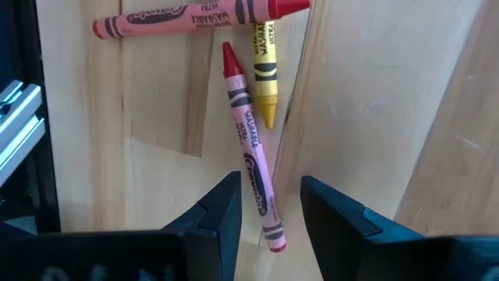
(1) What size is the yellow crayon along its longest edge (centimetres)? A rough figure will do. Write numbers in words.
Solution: four centimetres
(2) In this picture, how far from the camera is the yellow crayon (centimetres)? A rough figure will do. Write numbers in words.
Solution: eight centimetres
